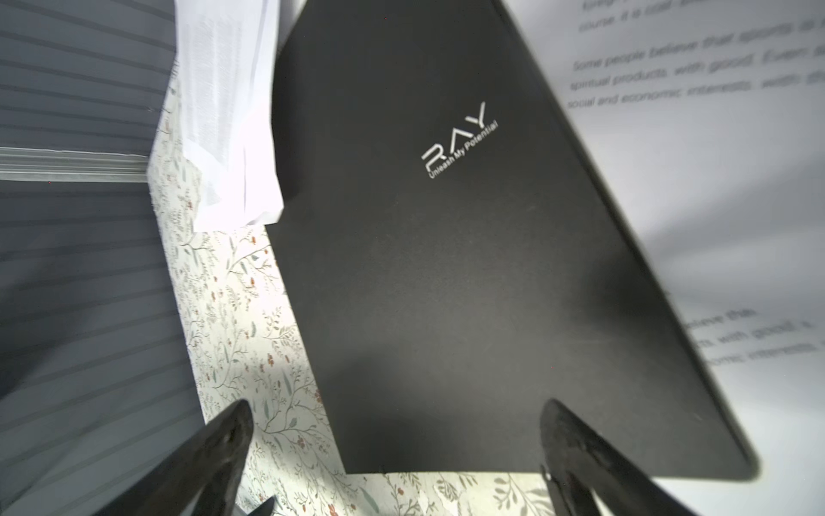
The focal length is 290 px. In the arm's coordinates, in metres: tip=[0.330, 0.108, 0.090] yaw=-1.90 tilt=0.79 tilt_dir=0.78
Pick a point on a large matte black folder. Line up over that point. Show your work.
Large matte black folder: pixel (477, 298)
Going straight down, the gripper lands at: (496, 335)
Offset right in the picture: about -0.011 m
Offset up in the picture: about 0.017 m
Picture right, in the arm's axes = (cos(yaw), sin(yaw)) = (cos(-1.90), sin(-1.90)) = (-0.323, -0.946)
Picture up, in the arm's axes = (-sin(yaw), cos(yaw)) = (0.946, -0.323)
Move = offset right * picture right + offset up * picture up = -0.011 * (-0.323, -0.946) + 0.017 * (0.946, -0.323) = (0.020, 0.005) m
Goal = tip + move = (0.330, 0.108) + (0.020, 0.005) = (0.350, 0.113) m
Length of the move = sqrt(0.020^2 + 0.005^2) = 0.021 m
Lined up to begin with (within 0.02 m)? 0.021 >= 0.02, so no
